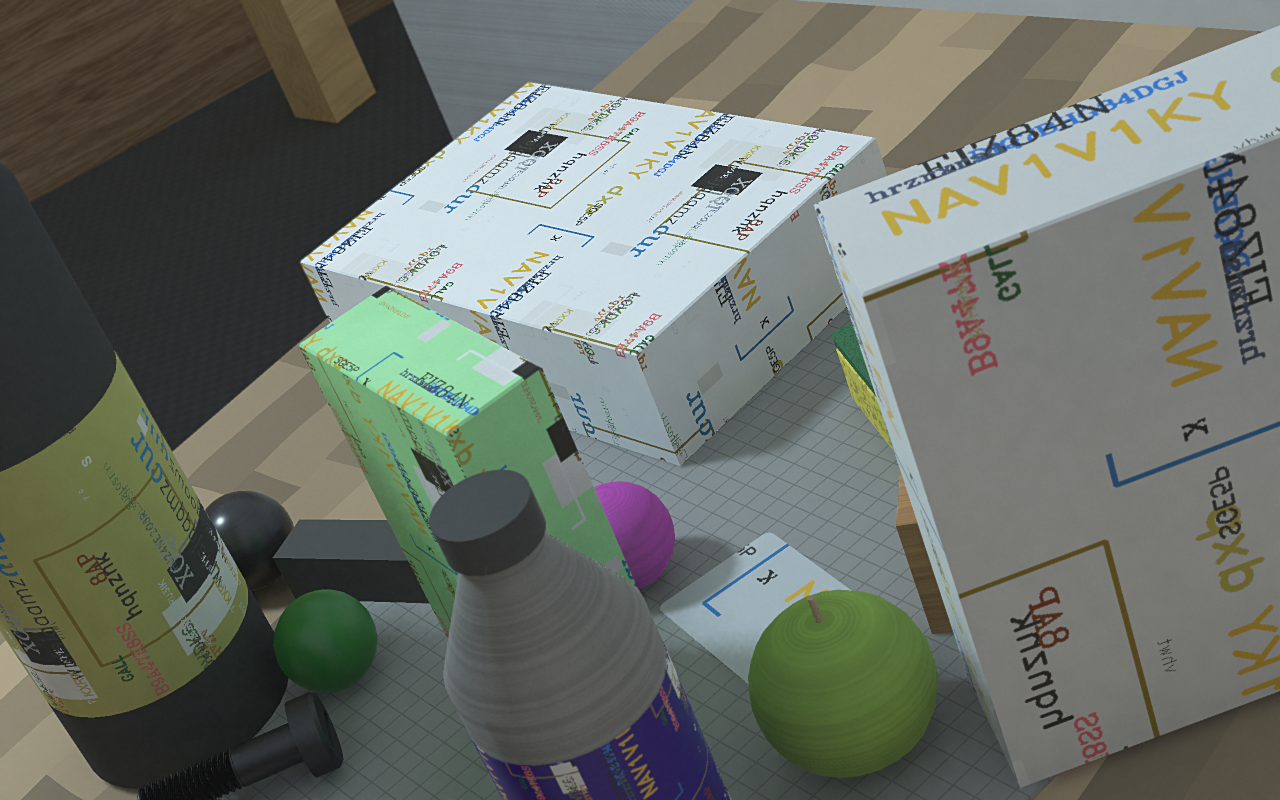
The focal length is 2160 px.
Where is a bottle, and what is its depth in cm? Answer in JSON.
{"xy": [559, 661], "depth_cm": 60.1}
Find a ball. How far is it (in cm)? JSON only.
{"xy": [325, 641], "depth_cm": 81.8}
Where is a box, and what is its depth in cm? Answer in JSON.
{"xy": [617, 253], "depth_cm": 92.2}
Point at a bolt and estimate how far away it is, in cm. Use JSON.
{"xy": [259, 756], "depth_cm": 79.4}
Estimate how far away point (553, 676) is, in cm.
60.1
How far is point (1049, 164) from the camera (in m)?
0.604
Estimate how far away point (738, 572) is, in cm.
82.1
